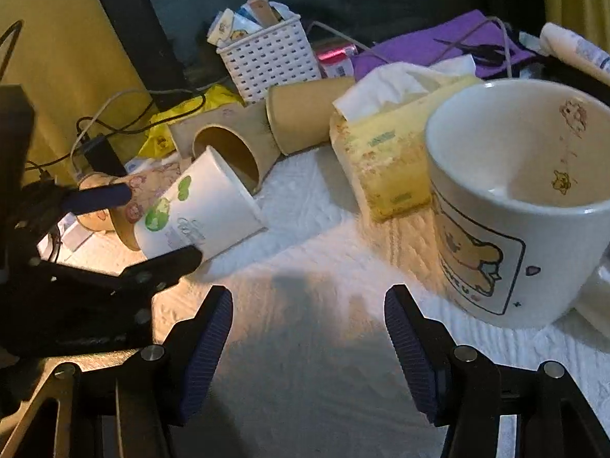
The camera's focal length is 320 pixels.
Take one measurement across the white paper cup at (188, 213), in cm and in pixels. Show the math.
Physical span ≈ 5.7 cm
Edges: (169, 188), (219, 253)
Apparent span = √((219 - 169)² + (253 - 188)²) = 82 px
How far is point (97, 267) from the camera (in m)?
0.283
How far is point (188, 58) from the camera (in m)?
0.446
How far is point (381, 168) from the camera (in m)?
0.178
